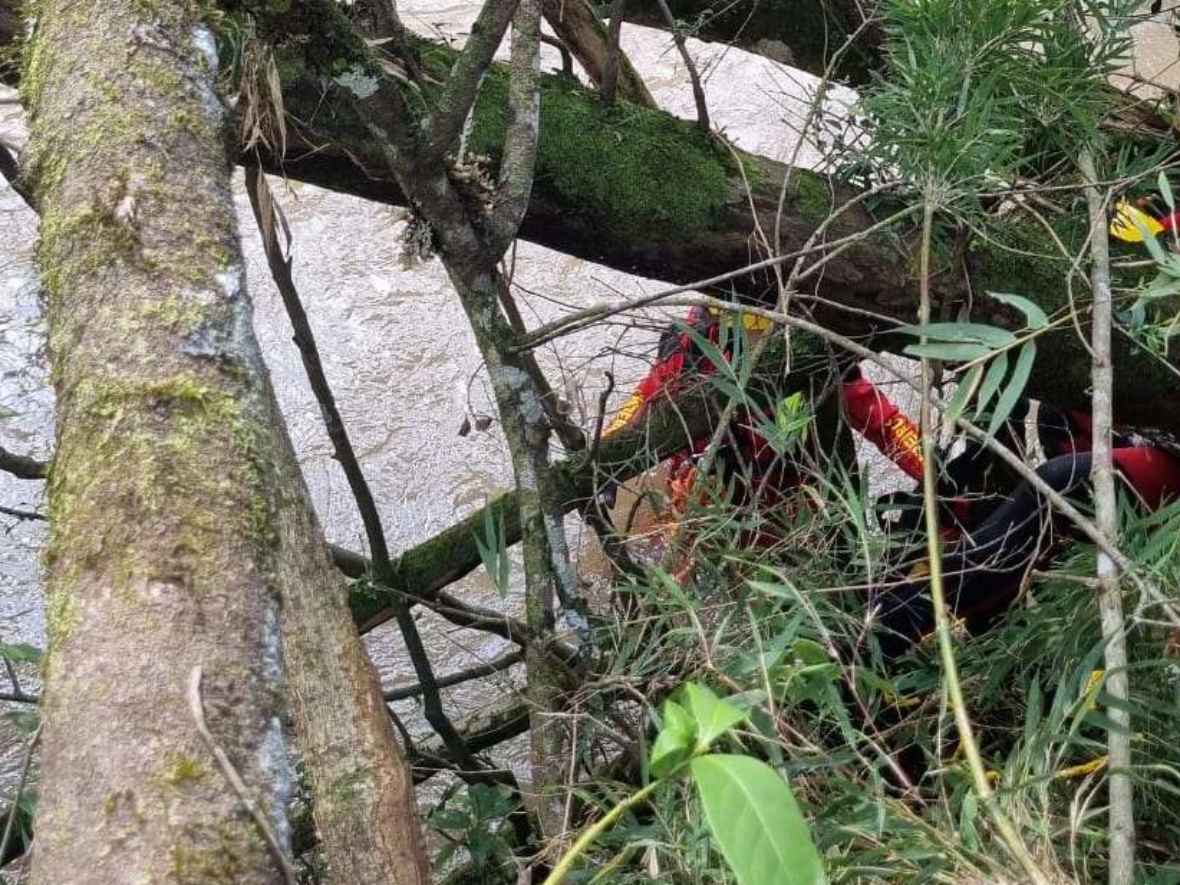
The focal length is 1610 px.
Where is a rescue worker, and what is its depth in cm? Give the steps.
Position in the image: (747, 436)
Edges: (633, 391), (919, 453)
Size in the image = sqrt((919 - 633)**2 + (453 - 391)**2) = 293 px
Real size ~ 53.3 cm
Depth = focal length * real size / size in the image = 1610 * 53.3 / 293 = 292.9 cm
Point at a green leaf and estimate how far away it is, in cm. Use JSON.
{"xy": [761, 833], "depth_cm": 118.2}
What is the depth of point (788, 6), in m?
3.582
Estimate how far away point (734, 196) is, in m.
2.880
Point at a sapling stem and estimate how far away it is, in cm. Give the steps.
Position in the image: (935, 573)
Edges: (925, 206), (1034, 884)
Size in the image = sqrt((1034 - 925)**2 + (884 - 206)**2) = 687 px
Real size ~ 75.7 cm
Depth = focal length * real size / size in the image = 1610 * 75.7 / 687 = 177.4 cm
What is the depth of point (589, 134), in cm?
283.1
